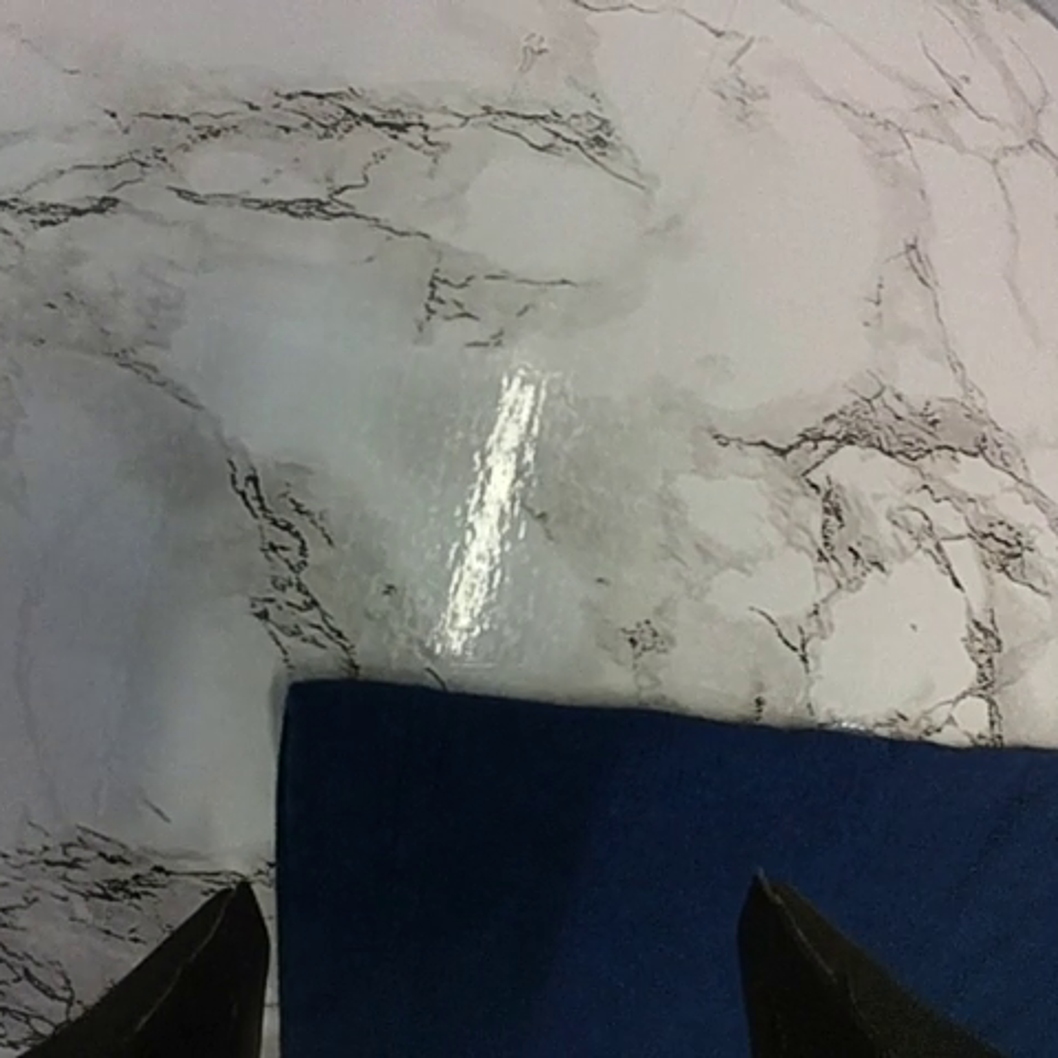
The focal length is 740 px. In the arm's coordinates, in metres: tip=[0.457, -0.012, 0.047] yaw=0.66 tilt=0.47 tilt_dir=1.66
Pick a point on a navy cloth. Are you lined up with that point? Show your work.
Navy cloth: pixel (514, 880)
Going straight down, the gripper lands at: (448, 825)
Error right in the image ~ 0.012 m
Error up in the image ~ -0.013 m
Image right, in the arm's axes = (cos(yaw), sin(yaw)) = (cos(0.66), sin(0.66)) = (0.790, 0.613)
Image up, in the arm's axes = (-sin(yaw), cos(yaw)) = (-0.613, 0.790)
Move = error right * image right + error up * image up = 0.012 * (0.790, 0.613) + (-0.013) * (-0.613, 0.790) = (0.017, -0.003) m
Target = tip + move = (0.457, -0.012) + (0.017, -0.003) = (0.474, -0.015) m
Distance to move = sqrt(0.017**2 + (-0.003)**2) = 0.017 m
Lined up (within 0.02 m)? 0.017 < 0.02, so yes
